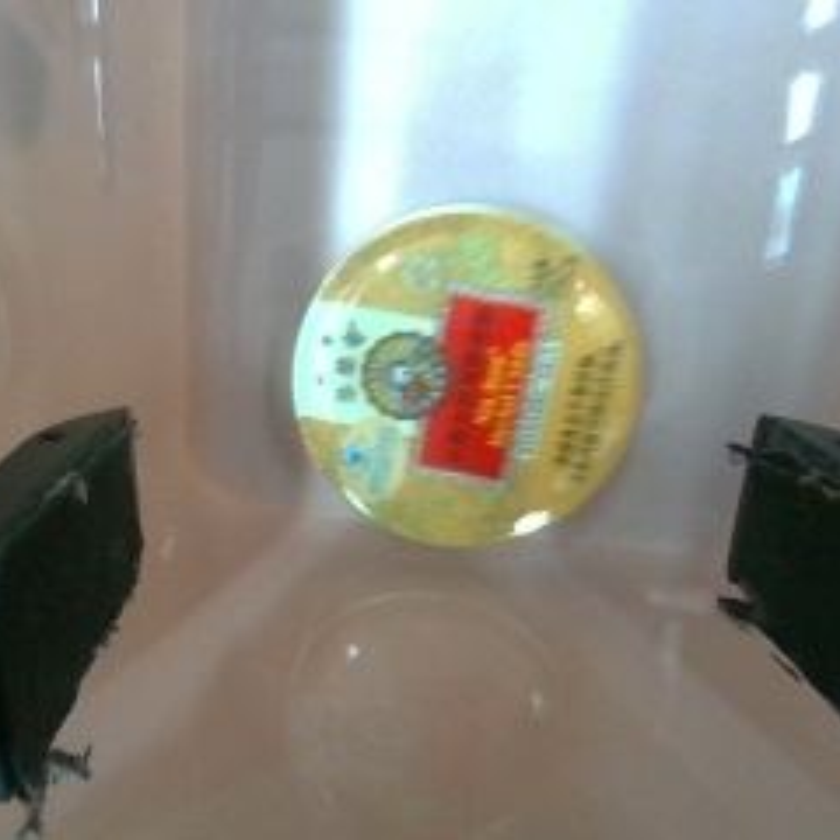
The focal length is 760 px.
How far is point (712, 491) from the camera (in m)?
0.181
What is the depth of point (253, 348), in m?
0.184
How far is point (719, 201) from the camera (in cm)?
16.3
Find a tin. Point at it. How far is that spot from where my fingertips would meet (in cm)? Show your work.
Where the fingertips would meet: at (419, 463), depth ≈ 11.2 cm
Tin: at (467, 372), depth ≈ 15.5 cm
Forward = object depth - fingertip depth = 15.5 - 11.2 = 4.3 cm
Right of the fingertips ≈ 1.3 cm
Down from the fingertips ≈ -1.6 cm
Straight-line distance = sqrt(forward^2 + right^2 + down^2) = sqrt(4.3^2 + 1.3^2 + (-1.6)^2) = 4.8 cm
